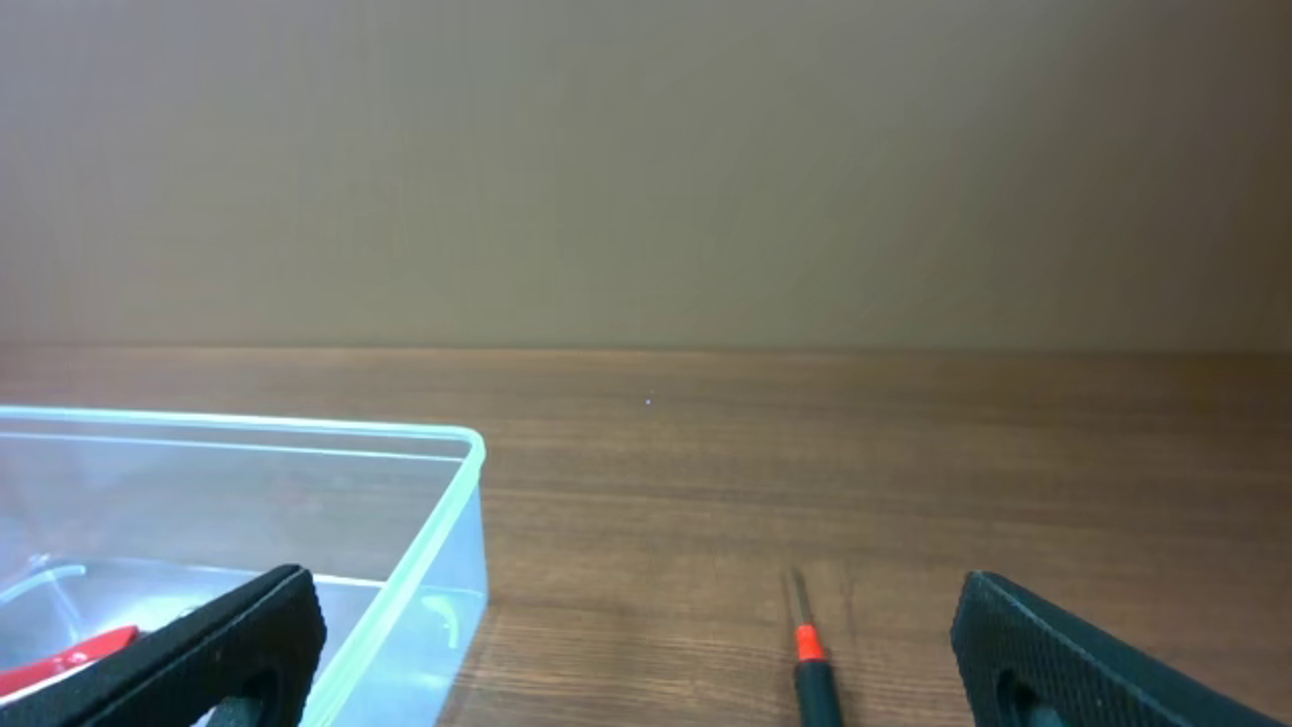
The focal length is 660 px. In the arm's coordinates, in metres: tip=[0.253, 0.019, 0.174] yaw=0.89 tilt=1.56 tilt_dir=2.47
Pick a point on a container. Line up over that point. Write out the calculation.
Container: at (158, 503)
Going straight down, the gripper lands: below the picture
Error right in the picture ~ -0.276 m
Error up in the picture ~ 0.219 m
Picture right, in the arm's axes = (cos(yaw), sin(yaw)) = (cos(0.89), sin(0.89)) = (0.629, 0.777)
Picture up, in the arm's axes = (-sin(yaw), cos(yaw)) = (-0.777, 0.629)
Move = error right * picture right + error up * picture up = -0.276 * (0.629, 0.777) + 0.219 * (-0.777, 0.629) = (-0.344, -0.077) m
Target = tip + move = (0.253, 0.019) + (-0.344, -0.077) = (-0.091, -0.058) m
Distance to move = sqrt((-0.344)**2 + (-0.077)**2) = 0.353 m
Lined up already (within 0.02 m)? 0.353 >= 0.02, so no
